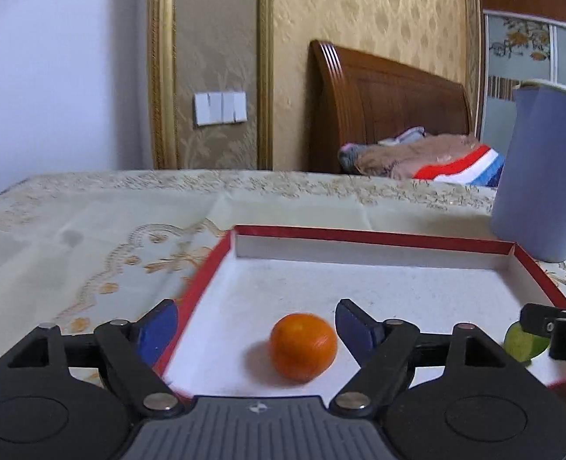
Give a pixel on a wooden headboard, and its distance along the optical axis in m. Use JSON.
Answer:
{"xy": [383, 110], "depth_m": 1.351}

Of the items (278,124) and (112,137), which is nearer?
(112,137)

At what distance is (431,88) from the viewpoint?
66.90 inches

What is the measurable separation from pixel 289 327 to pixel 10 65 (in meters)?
0.875

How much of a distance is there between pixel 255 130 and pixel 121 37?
512 millimetres

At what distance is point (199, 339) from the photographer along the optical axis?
0.709 ft

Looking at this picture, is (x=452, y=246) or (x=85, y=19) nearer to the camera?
(x=452, y=246)

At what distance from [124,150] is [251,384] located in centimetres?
83.8

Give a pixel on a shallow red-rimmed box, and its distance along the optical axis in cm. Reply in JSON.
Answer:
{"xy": [370, 236], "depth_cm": 31.4}

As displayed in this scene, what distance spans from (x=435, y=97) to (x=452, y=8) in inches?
39.33

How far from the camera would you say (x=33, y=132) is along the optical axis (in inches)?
24.77

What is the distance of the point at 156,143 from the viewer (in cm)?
80.0

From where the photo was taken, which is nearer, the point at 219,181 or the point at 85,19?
the point at 219,181

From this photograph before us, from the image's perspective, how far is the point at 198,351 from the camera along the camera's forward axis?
207mm

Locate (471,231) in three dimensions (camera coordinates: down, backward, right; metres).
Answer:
(0.003, -0.411, 0.269)

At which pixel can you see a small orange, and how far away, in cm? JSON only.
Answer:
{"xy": [303, 347], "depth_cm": 18.6}

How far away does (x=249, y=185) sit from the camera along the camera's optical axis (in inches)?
21.21

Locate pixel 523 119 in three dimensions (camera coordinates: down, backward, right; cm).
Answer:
(-14.5, -33.4, 32.8)

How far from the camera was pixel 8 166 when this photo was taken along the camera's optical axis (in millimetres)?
601

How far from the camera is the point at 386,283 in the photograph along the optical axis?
0.956 feet
